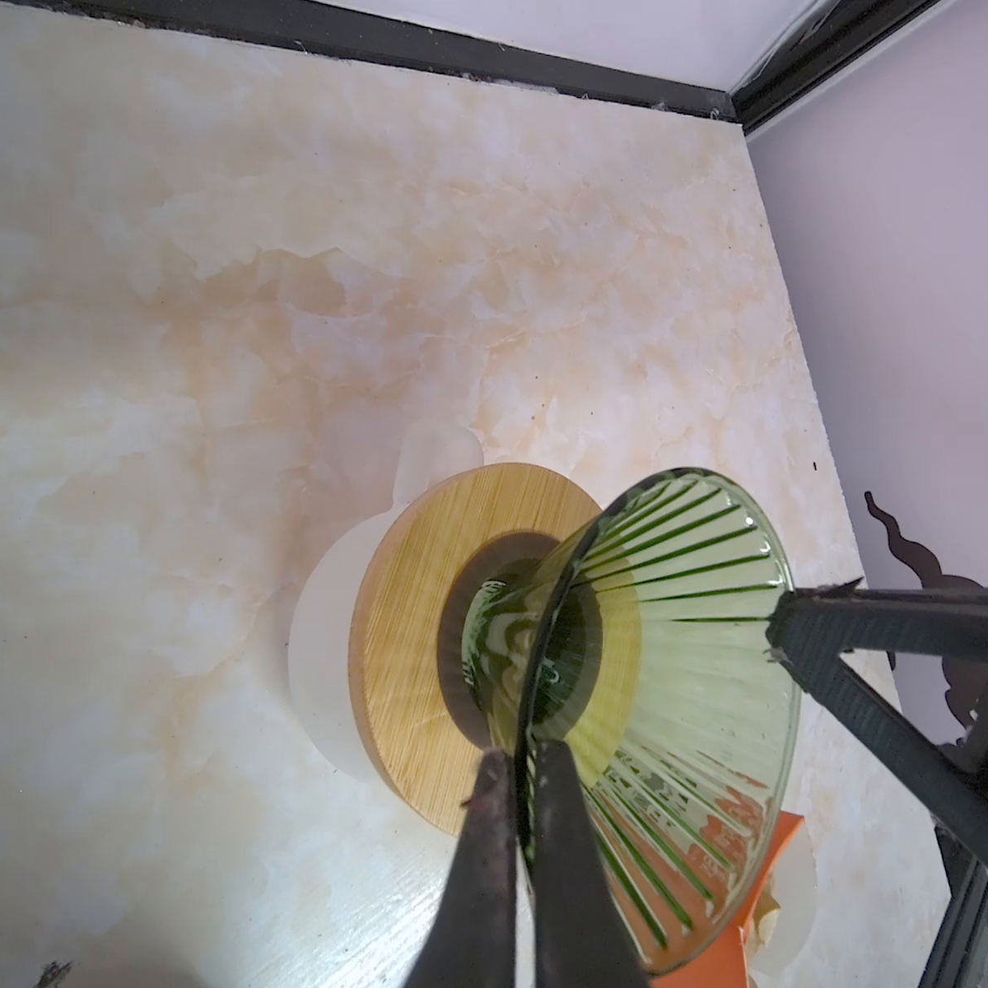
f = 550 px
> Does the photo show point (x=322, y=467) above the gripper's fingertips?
Yes.
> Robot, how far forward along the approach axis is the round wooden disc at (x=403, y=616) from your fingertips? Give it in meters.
The forward distance from the fingertips along the approach axis to the round wooden disc at (x=403, y=616) is 0.050 meters.
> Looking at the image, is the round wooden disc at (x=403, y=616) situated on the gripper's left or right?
Relative to the end effector, the round wooden disc at (x=403, y=616) falls on the left.
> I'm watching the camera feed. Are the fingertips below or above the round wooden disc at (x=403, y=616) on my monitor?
The fingertips appear below the round wooden disc at (x=403, y=616) in the picture.
